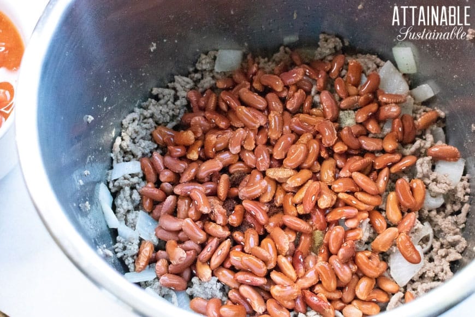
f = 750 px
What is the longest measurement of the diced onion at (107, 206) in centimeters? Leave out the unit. 2.6
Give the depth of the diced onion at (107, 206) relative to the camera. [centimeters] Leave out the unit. 42.5
